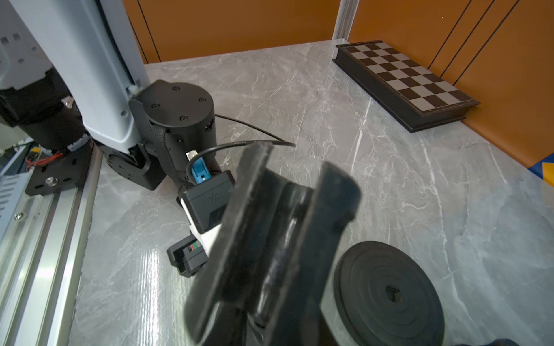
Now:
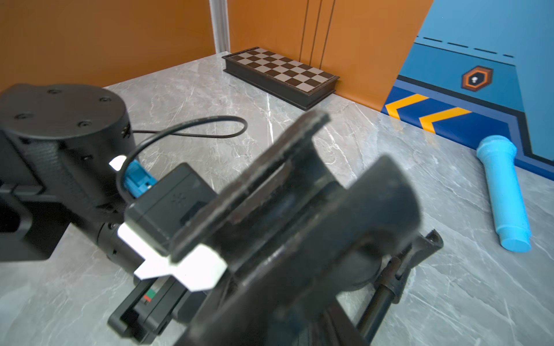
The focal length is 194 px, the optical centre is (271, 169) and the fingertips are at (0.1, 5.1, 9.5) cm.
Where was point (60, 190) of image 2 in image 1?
[161, 158]
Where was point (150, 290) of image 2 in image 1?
[195, 243]
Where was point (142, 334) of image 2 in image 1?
[183, 269]
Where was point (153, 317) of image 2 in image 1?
[191, 262]
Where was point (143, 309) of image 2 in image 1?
[187, 253]
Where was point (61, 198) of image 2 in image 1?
[161, 163]
